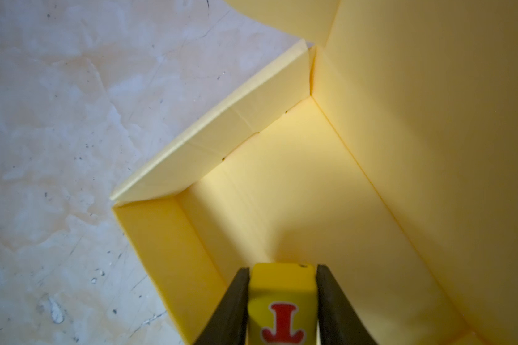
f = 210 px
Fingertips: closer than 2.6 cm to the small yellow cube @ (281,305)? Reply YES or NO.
YES
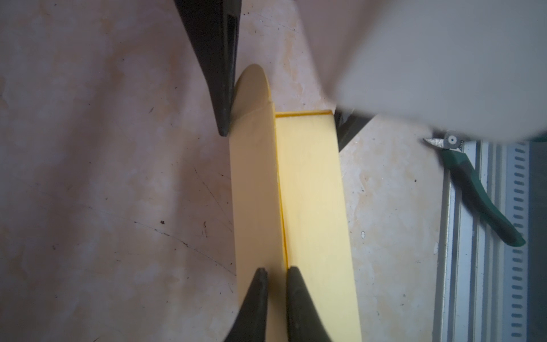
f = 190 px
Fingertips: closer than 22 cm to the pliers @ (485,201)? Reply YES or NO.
NO
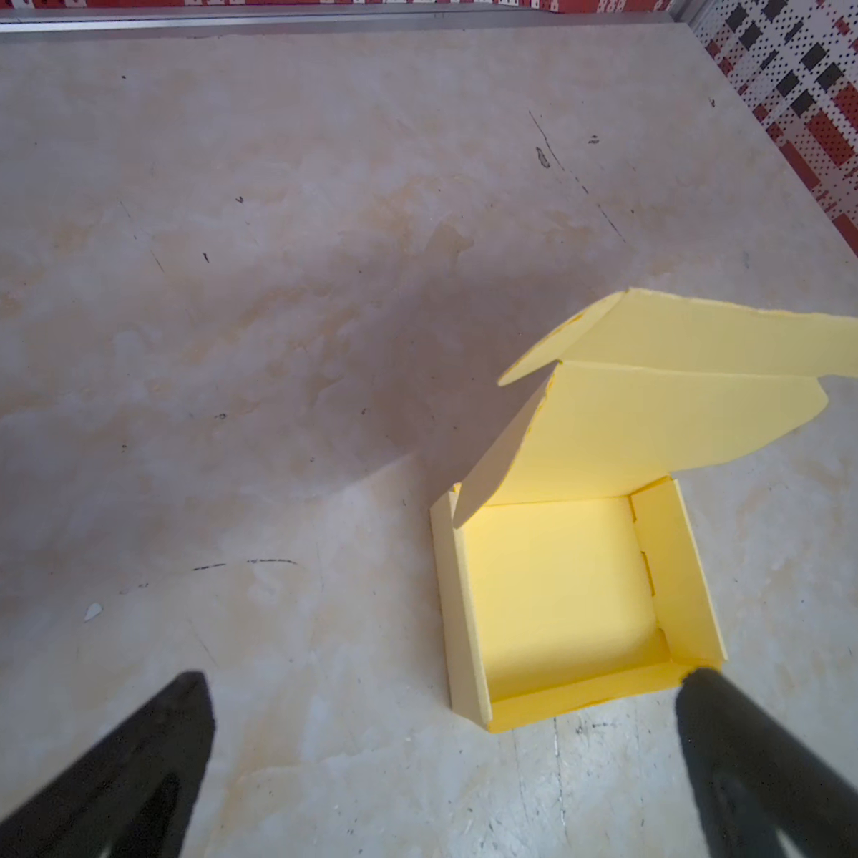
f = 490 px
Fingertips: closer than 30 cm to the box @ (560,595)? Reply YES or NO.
YES
